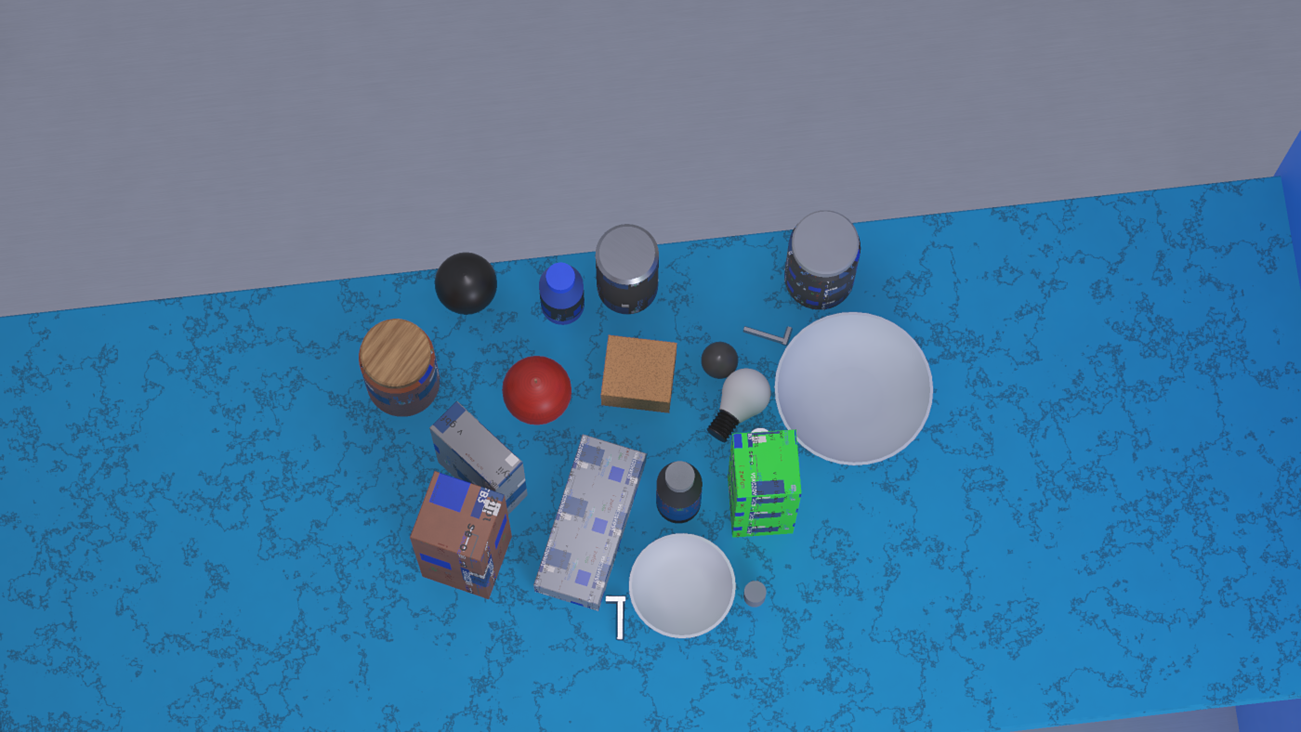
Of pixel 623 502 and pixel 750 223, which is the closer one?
pixel 623 502

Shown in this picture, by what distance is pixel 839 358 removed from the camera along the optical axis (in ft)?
11.679

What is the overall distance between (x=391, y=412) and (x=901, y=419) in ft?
1.772

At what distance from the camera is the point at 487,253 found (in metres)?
4.345

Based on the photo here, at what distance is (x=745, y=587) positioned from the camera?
347.4 cm

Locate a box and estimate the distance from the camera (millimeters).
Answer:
[590, 522], 3480 millimeters

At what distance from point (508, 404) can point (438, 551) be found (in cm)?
23.5

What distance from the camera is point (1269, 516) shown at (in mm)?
3522

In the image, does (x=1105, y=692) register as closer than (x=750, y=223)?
Yes

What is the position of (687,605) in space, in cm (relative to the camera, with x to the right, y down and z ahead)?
(3.8, 25.0, 349.1)

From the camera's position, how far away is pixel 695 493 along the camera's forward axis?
343.1 cm

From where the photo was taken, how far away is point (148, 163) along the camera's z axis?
14.354ft

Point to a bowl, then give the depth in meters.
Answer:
[682, 585], 3.496 meters

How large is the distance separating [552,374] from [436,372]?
122 millimetres

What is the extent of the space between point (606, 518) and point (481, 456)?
0.576 feet

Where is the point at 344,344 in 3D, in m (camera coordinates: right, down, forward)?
(-0.327, -0.023, 3.567)

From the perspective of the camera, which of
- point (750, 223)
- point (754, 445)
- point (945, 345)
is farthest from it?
point (750, 223)

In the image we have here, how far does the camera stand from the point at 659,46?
4419 mm

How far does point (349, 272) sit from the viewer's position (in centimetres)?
433.8
